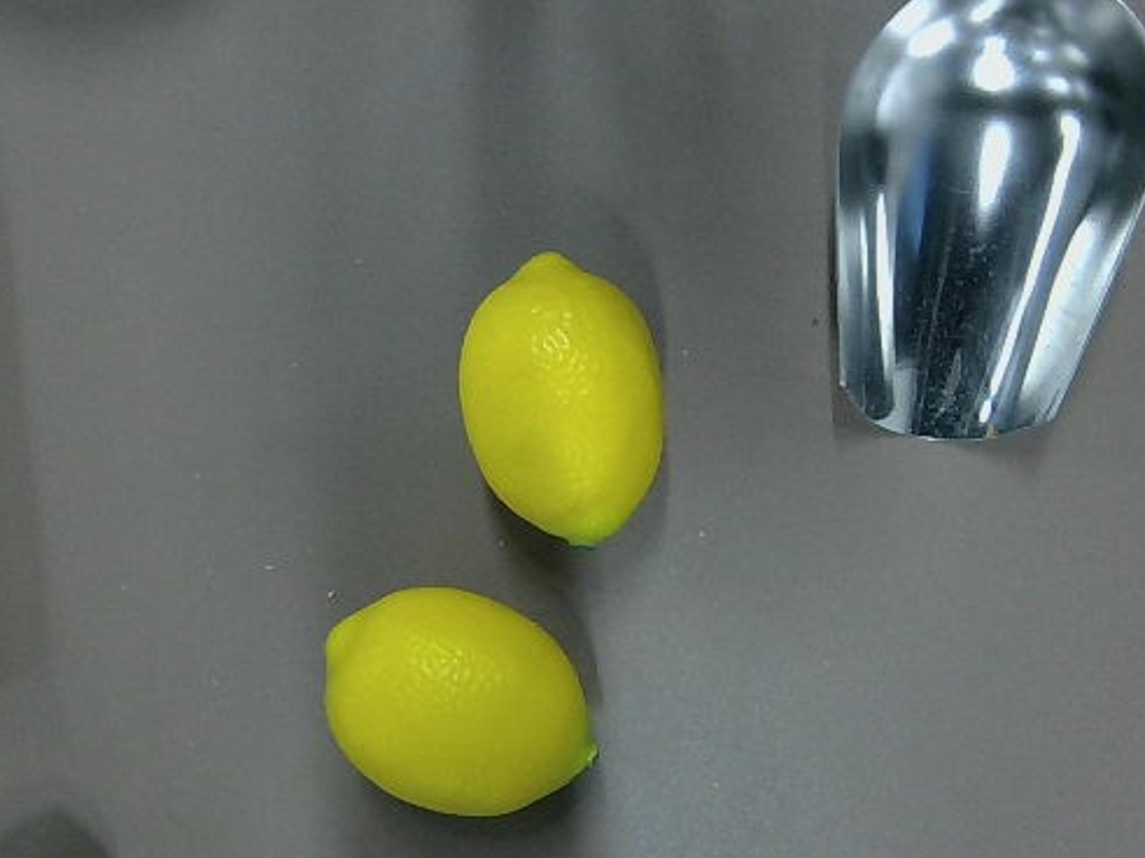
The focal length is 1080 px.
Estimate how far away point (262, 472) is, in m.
0.390
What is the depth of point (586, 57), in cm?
38.0
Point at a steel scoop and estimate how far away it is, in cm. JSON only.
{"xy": [1003, 129], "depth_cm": 33.6}
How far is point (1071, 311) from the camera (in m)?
0.340
